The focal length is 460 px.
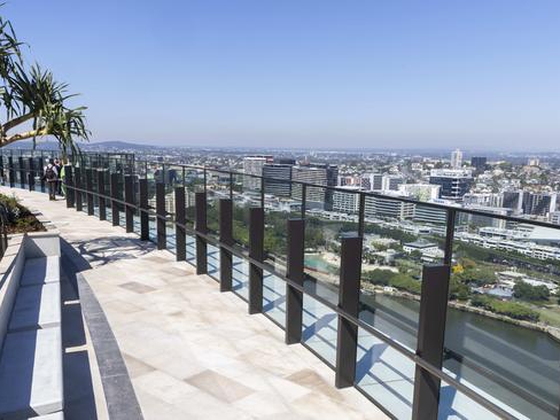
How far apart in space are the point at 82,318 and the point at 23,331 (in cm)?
152

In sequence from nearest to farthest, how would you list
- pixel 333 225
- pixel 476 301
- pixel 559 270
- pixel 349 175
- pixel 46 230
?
pixel 559 270 → pixel 476 301 → pixel 333 225 → pixel 46 230 → pixel 349 175

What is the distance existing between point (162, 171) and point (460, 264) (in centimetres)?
803

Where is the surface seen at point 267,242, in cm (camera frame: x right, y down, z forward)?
(-18, 47, 667)

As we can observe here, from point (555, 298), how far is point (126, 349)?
464 cm

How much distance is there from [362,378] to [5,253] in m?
5.88

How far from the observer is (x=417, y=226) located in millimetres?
4085

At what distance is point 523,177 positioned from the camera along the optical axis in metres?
26.1

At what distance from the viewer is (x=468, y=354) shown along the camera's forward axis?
12.5 feet

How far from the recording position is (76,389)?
181 inches

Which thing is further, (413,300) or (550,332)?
(413,300)

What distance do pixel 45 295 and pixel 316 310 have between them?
3.66 m

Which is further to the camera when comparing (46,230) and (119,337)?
(46,230)

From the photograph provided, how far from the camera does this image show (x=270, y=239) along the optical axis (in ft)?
21.7

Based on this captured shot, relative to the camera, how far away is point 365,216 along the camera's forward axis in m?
4.78

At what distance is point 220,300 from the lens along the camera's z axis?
7.59 metres

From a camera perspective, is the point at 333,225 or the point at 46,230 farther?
the point at 46,230

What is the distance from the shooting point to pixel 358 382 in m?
5.04

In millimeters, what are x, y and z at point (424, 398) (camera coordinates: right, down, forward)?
(1249, 1641, 4084)

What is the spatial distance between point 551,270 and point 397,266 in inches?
61.4

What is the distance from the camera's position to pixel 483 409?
13.3 feet

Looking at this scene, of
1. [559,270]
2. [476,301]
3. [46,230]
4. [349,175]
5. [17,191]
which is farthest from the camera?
[17,191]

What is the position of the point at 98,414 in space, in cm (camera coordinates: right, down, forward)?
(-168, 189, 421)
